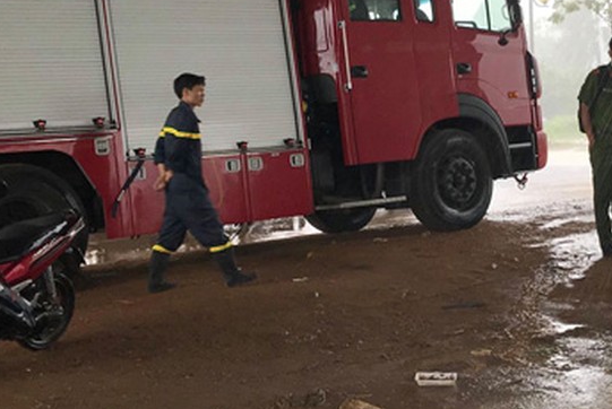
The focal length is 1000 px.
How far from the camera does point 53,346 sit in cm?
641

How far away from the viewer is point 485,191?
32.8 ft

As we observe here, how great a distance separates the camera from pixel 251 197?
8812mm

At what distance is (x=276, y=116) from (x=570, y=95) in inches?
1580

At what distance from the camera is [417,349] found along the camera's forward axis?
19.2 ft

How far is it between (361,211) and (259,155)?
2429 millimetres

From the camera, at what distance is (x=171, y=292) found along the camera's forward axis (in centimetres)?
789

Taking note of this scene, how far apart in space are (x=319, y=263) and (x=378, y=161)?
1.27m

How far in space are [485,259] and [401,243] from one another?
128cm

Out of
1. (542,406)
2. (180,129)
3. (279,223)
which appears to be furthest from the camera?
(279,223)

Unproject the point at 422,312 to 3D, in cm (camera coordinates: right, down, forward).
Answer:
(79, 73, 675)

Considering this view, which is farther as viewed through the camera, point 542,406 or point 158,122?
point 158,122

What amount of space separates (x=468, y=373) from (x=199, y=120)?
3.78 m

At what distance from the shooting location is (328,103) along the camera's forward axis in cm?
940

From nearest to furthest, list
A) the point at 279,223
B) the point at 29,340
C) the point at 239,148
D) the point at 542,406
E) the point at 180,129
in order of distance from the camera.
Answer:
the point at 542,406
the point at 29,340
the point at 180,129
the point at 239,148
the point at 279,223

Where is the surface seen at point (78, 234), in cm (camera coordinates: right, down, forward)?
(-136, 17, 634)

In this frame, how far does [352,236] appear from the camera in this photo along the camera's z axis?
10.5m

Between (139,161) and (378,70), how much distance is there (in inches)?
97.0

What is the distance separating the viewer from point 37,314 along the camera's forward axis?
229 inches

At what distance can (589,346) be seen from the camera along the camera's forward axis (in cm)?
557

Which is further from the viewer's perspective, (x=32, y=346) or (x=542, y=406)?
(x=32, y=346)

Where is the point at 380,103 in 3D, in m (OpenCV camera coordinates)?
(0.70, -0.95, 9.38)

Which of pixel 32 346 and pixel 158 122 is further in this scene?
pixel 158 122
